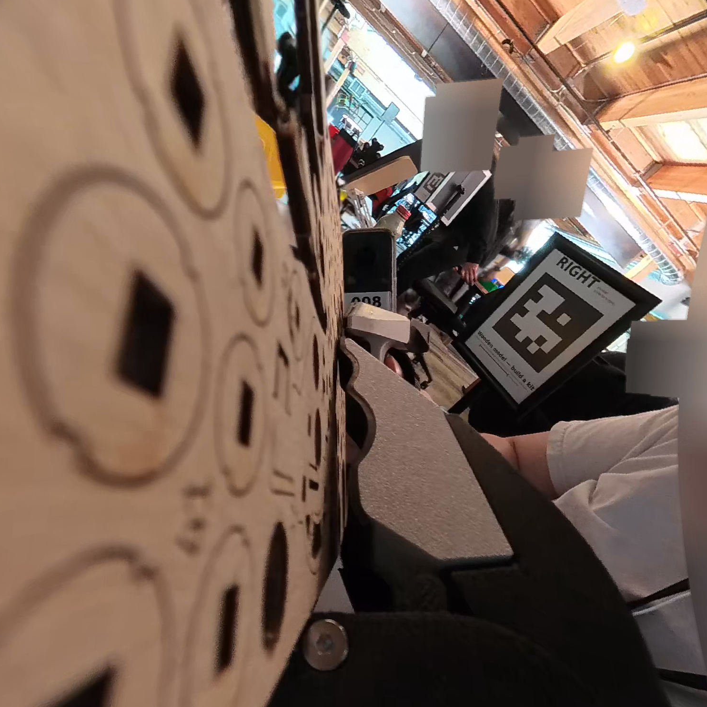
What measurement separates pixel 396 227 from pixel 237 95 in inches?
40.07

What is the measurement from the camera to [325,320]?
10.0cm

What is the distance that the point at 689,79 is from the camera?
410.7cm

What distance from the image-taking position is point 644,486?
29.2 centimetres

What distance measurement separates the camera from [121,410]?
0.020 m

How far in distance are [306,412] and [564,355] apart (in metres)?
0.795

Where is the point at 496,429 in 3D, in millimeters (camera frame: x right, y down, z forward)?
(343, 186, 929)

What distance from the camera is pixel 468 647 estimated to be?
0.158 feet

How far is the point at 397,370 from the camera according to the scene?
24.5cm

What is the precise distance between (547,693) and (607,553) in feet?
1.044

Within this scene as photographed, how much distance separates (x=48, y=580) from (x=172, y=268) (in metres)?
0.017

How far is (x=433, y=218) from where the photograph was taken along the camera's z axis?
200.2 centimetres

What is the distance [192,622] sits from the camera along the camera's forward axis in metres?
0.032

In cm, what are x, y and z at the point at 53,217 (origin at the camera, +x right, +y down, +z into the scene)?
(-1.4, -0.6, 1.8)

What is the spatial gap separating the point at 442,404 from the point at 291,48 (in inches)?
86.77

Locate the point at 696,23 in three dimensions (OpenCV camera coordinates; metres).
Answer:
(2.933, -2.806, 3.621)

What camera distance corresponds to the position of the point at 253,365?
50 millimetres
